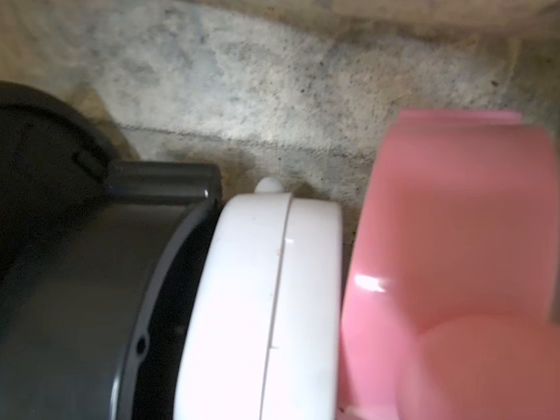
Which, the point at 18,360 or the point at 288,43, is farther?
the point at 288,43

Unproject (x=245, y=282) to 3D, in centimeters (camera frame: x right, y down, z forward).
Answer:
(-1.0, 1.9, 9.1)

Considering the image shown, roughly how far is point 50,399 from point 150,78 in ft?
0.332

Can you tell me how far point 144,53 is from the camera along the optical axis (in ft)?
0.404

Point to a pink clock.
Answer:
(453, 266)

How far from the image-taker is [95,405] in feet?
0.230

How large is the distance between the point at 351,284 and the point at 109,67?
112mm

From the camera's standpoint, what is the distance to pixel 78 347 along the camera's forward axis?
0.248 feet

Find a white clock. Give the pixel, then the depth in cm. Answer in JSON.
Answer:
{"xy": [259, 345], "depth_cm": 8.1}

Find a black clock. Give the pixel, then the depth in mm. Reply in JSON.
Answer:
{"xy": [62, 355], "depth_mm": 75}

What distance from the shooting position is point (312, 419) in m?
0.074

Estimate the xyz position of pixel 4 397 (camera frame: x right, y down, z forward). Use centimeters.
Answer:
(-6.6, 4.2, 7.2)

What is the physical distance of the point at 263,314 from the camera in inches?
3.37

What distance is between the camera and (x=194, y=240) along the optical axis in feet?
0.347

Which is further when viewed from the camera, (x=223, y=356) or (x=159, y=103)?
(x=159, y=103)

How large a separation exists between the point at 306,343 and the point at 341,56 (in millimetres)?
89

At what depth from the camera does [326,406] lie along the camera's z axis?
75mm

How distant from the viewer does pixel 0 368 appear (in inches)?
2.95

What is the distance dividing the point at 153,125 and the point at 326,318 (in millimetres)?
93
